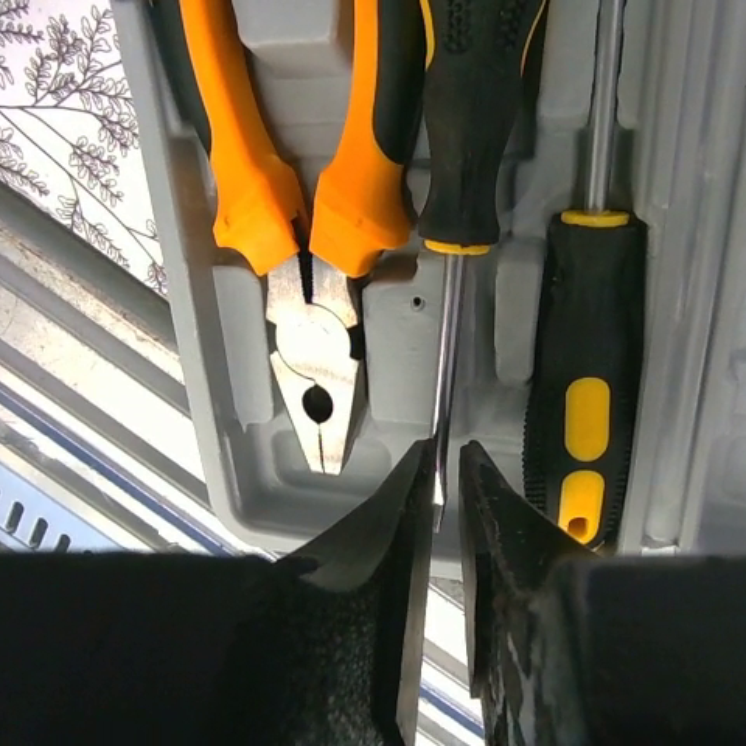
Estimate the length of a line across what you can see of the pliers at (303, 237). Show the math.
Physical span ~ 4.5 cm
Edge pixels: (215, 237), (407, 237)
Span in the image = 407 - 215 = 192 px
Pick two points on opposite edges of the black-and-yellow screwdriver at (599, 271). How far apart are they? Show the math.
Physical span ~ 2.0 cm
Edge pixels: (547, 265), (644, 277)
Span in the image = sqrt((644 - 547)**2 + (277 - 265)**2) = 98 px
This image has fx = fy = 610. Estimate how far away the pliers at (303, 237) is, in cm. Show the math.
Depth = focal length * physical span / span in the image = 610 * 4.5 / 192 = 14.3 cm
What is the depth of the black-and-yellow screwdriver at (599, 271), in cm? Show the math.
Depth = focal length * physical span / span in the image = 610 * 2.0 / 98 = 12.4 cm
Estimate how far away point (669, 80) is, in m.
0.11
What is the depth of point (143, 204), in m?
0.17
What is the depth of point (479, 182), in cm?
12.0
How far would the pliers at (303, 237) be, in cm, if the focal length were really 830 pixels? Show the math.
Depth = focal length * physical span / span in the image = 830 * 4.5 / 192 = 19.5 cm
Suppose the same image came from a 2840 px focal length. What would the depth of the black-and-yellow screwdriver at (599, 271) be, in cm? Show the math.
Depth = focal length * physical span / span in the image = 2840 * 2.0 / 98 = 58.0 cm
